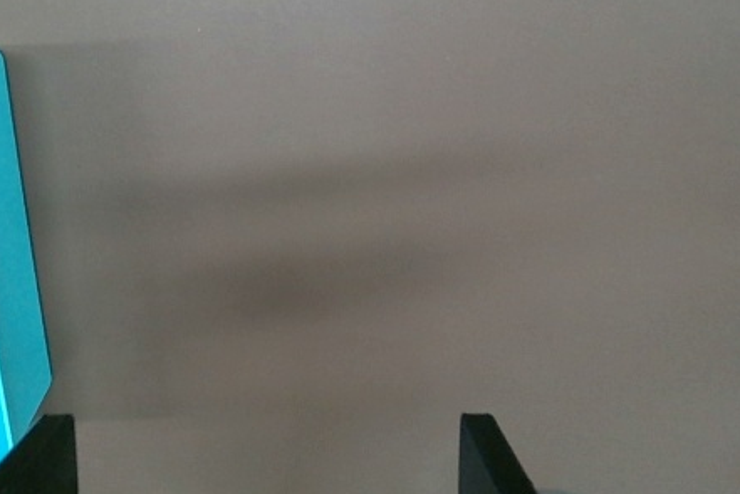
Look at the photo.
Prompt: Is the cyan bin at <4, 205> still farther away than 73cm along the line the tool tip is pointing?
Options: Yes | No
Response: No

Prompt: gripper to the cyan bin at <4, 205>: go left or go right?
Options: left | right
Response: left

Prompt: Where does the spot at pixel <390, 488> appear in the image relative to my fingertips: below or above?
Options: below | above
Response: below

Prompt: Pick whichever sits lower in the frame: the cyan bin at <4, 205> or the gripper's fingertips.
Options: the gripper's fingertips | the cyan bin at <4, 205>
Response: the gripper's fingertips

